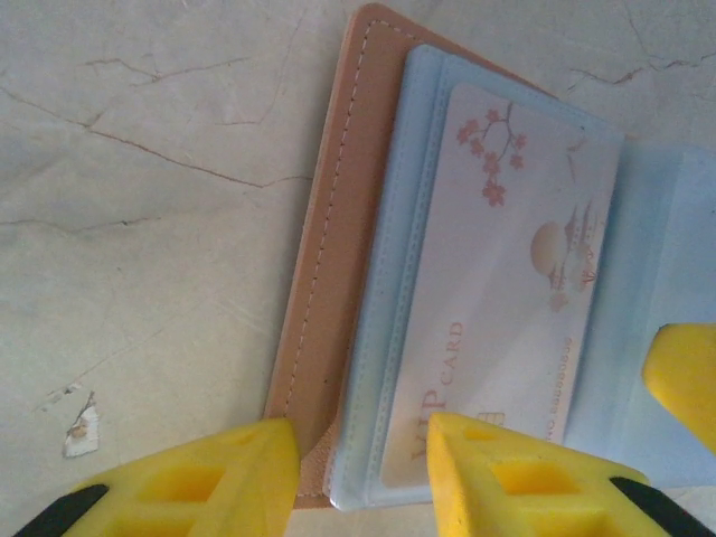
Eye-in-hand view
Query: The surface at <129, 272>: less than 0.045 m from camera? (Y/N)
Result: N
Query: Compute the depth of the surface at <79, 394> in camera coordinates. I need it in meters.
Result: 0.08 m
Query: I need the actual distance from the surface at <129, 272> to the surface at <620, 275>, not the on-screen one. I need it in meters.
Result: 0.12 m
